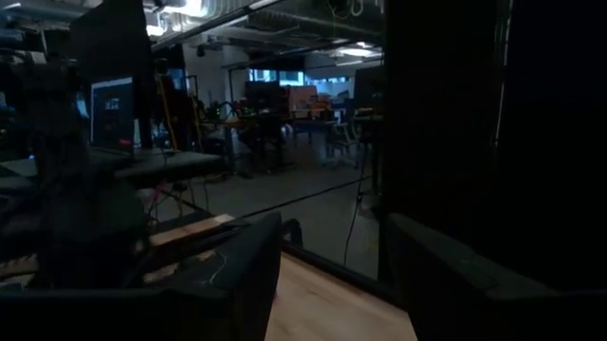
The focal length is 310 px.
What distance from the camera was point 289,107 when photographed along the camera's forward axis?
195.09 inches

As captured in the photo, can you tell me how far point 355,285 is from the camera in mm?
555

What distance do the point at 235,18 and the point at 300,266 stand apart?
13.901 feet

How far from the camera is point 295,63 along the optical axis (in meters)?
5.21

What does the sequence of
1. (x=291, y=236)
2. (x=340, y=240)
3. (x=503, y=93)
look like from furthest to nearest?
(x=340, y=240), (x=503, y=93), (x=291, y=236)

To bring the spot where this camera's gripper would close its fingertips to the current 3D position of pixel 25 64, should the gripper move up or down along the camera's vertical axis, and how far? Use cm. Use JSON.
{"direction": "up", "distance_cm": 13.6}

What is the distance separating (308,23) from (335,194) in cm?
306.8

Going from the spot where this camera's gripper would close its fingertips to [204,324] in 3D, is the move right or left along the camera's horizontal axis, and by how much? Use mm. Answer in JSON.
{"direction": "left", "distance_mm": 26}

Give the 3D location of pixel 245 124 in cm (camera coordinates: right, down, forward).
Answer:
(-94.4, -73.1, 478.1)

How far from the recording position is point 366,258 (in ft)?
7.32

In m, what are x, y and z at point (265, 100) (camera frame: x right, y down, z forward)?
(-0.630, -1.089, 4.740)

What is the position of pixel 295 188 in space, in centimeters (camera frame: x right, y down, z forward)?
(-13.7, 22.3, 398.1)

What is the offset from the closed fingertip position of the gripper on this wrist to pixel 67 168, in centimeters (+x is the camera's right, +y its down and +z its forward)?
(-25.5, -2.2, 20.3)

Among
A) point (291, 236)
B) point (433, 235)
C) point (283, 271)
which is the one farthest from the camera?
point (291, 236)

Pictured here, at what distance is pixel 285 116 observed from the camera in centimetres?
482.6

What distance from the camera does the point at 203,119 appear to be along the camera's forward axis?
4.95 meters

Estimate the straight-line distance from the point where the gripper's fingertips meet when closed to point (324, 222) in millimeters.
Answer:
2843

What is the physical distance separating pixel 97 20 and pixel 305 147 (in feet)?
14.55

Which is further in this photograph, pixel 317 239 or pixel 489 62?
pixel 317 239

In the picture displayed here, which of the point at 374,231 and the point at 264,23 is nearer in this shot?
the point at 374,231

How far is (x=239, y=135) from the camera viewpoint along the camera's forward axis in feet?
16.08

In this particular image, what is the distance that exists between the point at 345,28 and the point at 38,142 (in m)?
5.53

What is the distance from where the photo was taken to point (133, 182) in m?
0.86

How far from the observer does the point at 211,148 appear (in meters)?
4.91

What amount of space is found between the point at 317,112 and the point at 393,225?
504.0cm

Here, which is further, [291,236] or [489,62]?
[489,62]

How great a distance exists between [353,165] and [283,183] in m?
1.33
